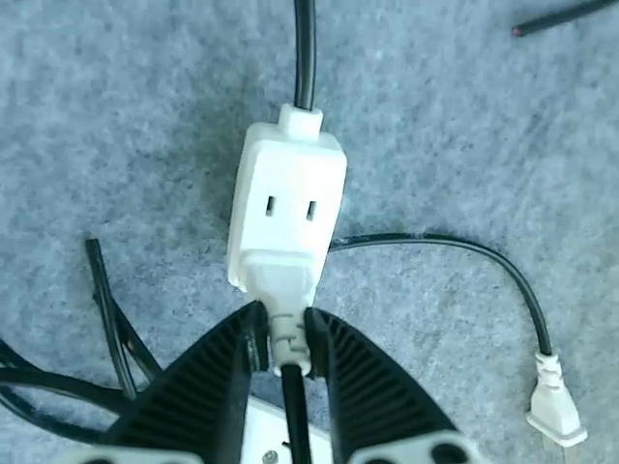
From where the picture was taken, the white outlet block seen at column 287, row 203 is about one hundred twenty-four millimetres away.
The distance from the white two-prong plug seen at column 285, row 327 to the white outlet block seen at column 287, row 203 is thirty-four millimetres.
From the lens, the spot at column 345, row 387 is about ninety-four millimetres away.
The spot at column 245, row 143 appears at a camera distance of one hundred twenty-three millimetres.
